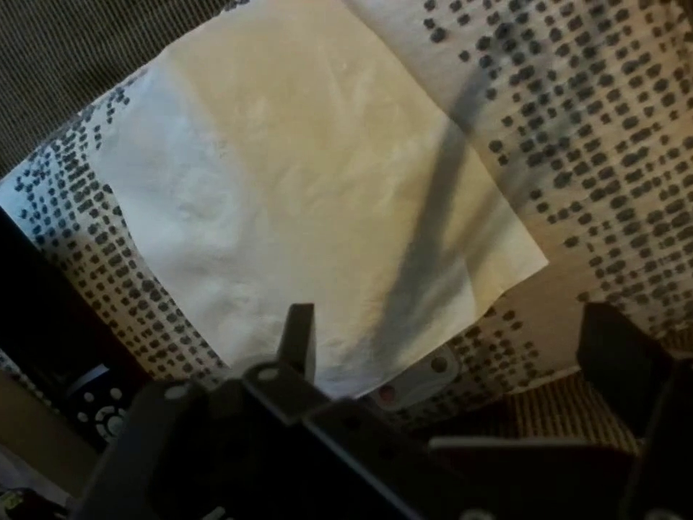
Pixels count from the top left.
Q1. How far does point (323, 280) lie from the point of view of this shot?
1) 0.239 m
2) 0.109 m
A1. 1

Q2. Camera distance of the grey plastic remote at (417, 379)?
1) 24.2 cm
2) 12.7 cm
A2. 1

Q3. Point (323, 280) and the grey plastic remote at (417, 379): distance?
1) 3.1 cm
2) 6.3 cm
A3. 2

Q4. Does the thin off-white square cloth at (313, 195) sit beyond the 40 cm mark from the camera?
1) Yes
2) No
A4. 2

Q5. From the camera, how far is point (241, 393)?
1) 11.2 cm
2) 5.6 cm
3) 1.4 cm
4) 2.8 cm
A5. 1

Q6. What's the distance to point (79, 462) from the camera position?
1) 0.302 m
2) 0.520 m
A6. 1

